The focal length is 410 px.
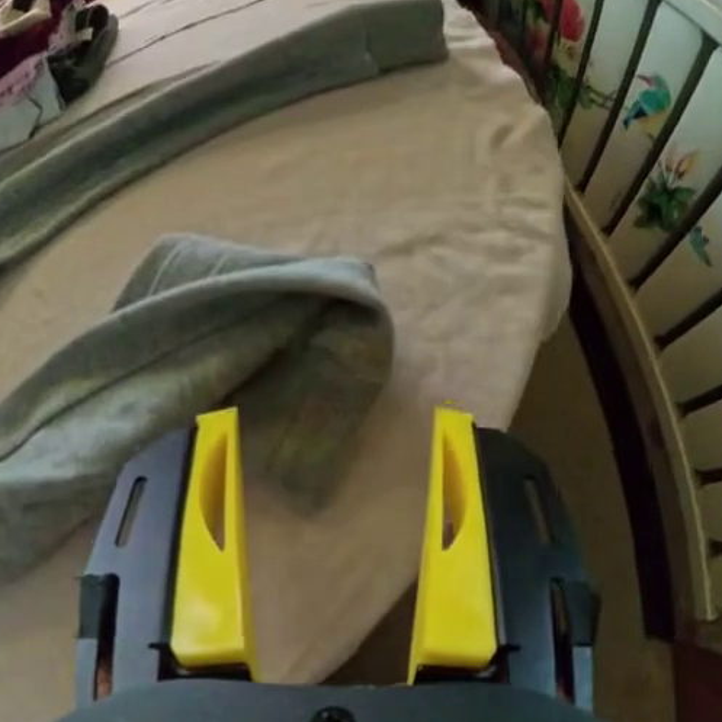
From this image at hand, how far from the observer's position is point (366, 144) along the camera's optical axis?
1.108 ft

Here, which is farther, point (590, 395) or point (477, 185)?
point (590, 395)

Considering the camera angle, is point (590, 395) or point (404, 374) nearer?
point (404, 374)

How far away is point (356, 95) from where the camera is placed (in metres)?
0.368

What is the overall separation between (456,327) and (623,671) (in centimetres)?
127.1

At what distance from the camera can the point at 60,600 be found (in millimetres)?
204

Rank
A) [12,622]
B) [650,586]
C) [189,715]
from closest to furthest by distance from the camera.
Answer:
[189,715], [12,622], [650,586]

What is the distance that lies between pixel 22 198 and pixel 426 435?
479 mm

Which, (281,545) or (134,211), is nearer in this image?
(281,545)

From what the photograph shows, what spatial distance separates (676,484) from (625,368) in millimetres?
331

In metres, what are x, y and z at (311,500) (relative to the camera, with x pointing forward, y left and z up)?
(0.232, 0.029, -0.083)

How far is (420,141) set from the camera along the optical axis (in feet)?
1.098

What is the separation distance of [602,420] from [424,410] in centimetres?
108.5

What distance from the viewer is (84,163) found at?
0.343 metres

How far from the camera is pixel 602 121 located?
0.761m

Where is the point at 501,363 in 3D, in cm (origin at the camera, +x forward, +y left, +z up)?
(25.6, -9.1, -0.1)

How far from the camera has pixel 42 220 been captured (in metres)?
0.350

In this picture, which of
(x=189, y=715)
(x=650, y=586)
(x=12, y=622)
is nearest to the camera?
(x=189, y=715)

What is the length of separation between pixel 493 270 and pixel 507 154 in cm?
12.5

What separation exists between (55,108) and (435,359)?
64.4cm

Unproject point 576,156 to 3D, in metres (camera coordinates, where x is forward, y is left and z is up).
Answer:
(0.914, -0.555, 0.538)

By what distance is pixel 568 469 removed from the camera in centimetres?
104.6

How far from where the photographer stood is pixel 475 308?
0.271m
